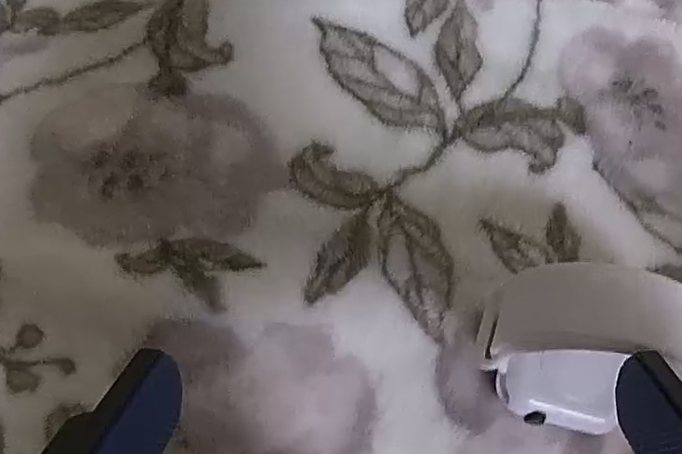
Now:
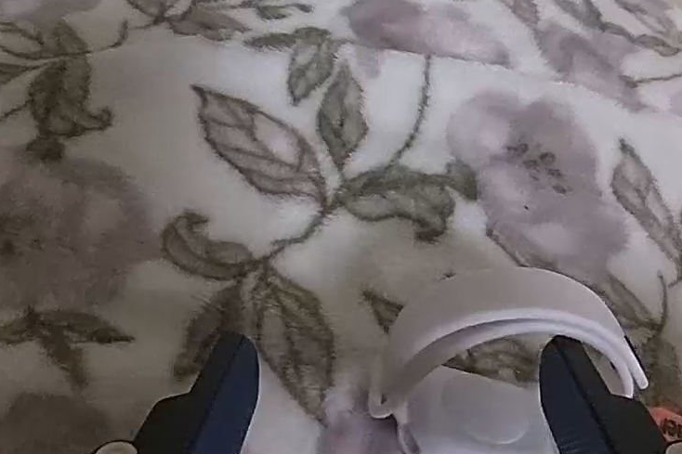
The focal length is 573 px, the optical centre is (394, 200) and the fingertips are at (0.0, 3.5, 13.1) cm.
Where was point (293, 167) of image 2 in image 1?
[413, 99]
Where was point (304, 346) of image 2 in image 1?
[426, 271]
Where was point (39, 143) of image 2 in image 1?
[161, 79]
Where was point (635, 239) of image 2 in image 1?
out of view
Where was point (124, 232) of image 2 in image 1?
[253, 163]
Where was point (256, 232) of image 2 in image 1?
[381, 162]
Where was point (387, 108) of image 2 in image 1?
[501, 41]
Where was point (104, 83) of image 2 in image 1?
[222, 17]
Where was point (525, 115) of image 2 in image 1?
[629, 52]
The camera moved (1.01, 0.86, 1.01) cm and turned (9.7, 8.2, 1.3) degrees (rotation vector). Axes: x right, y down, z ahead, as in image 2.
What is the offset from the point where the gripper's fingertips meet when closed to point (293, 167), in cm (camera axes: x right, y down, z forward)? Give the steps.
In image 1: (413, 99)
Lens distortion: small
Corrected for the turn = (413, 99) rotated by (-9.7, -8.2, -1.3) degrees = (330, 197)
Shift in x = 330 - 293 = 37 px
Pixels from centre = 330 - 394 = -64 px
Depth = (focal length * move right - pixels from centre * move ahead) / shift = (573 * 1.01 - (-64) * 1.01) / 37 = (578.73 - (-64.64)) / 37 = 643.37 / 37 = 17.4 cm
Right of the camera = (x - centre x) * depth / focal length = (293 - 394) * 17.4 / 573 = -3.1 cm
Down from the camera = (y - centre y) * depth / focal length = (167 - 200) * 17.4 / 573 = -1.0 cm
From the fingertips = (right, down, depth) - fingertips = (-3.1, -1.0, 17.4) - (0.0, 3.5, 13.1) = (-3.1, -4.5, 4.3) cm
Between the fingers? no
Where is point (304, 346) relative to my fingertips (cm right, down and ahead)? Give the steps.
In image 1: (426, 271)
Lens distortion: too large to triangulate
Depth by eye: about 14.0 cm
Right of the camera: about -2.3 cm
Down from the camera: about 3.7 cm
From the fingertips = (right, down, depth) - fingertips = (-2.3, 3.7, 14.0) - (0.0, 3.5, 13.1) = (-2.3, 0.2, 0.9) cm
Between the fingers? maybe
